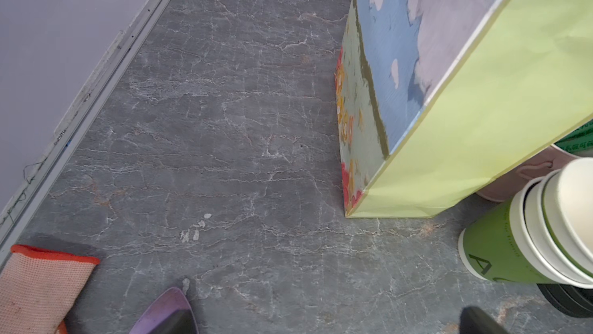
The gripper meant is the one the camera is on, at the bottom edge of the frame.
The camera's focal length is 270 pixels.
How much approach distance remains between the fingertips and the purple trowel?
11.1 cm.
Could you tell me how far to the left or right the purple trowel is from the fingers?
Left 13.2 cm.
